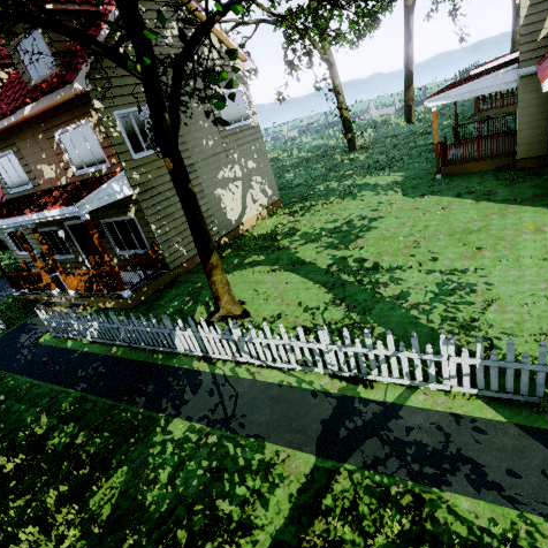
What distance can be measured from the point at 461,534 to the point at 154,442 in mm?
5003

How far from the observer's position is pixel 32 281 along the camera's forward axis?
15477mm

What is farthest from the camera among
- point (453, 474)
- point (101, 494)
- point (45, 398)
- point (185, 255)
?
point (185, 255)

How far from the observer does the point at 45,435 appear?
7.66 metres

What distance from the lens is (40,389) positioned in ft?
30.9

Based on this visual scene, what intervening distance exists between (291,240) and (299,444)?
9.44m

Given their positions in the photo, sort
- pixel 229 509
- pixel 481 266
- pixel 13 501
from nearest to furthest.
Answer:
pixel 229 509 < pixel 13 501 < pixel 481 266

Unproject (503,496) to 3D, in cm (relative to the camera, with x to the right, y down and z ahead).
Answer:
(265, 257, 385)

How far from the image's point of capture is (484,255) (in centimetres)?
875

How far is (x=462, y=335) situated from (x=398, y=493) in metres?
3.27

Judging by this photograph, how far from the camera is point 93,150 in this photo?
41.4 feet

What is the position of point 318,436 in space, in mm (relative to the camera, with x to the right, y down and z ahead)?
(696, 2523, 5441)

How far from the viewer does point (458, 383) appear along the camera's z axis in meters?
5.51

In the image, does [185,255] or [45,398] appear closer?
[45,398]

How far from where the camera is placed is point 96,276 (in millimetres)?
12857

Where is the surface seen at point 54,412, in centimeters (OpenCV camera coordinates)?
(-481, 310, 830)

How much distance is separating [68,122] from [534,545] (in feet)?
48.7

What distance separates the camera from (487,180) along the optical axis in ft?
45.5

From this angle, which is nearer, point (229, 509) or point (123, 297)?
point (229, 509)

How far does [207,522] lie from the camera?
4.79 metres

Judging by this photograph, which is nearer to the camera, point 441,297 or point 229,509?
point 229,509

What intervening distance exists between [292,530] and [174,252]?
1087 centimetres

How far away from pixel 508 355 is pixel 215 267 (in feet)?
21.1
